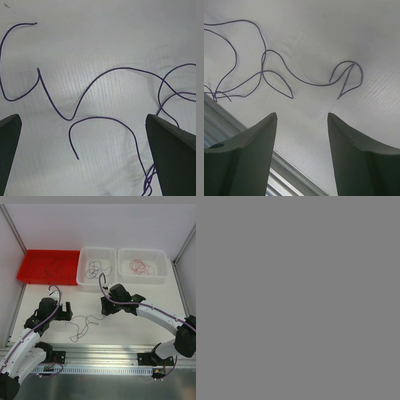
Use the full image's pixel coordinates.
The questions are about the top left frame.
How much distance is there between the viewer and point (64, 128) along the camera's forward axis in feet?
0.836

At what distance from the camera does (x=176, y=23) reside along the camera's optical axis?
0.284 m

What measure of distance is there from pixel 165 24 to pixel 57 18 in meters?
0.139

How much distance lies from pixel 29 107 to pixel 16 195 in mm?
105

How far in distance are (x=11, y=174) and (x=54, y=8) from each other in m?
0.200

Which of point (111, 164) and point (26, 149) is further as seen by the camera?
point (111, 164)

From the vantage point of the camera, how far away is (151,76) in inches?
11.00

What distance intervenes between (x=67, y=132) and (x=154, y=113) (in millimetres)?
116

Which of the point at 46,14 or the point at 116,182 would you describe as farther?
the point at 116,182

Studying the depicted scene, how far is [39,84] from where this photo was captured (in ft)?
0.805

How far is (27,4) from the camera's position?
238 millimetres

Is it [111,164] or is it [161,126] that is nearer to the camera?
[161,126]

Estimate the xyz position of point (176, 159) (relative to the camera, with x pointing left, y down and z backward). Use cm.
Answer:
(-3.7, 2.9, -10.5)

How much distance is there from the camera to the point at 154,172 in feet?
0.943

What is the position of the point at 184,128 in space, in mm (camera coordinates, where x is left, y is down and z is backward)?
(-116, 41, -295)

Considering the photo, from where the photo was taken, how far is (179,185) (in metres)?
0.101

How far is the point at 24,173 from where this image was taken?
246 millimetres
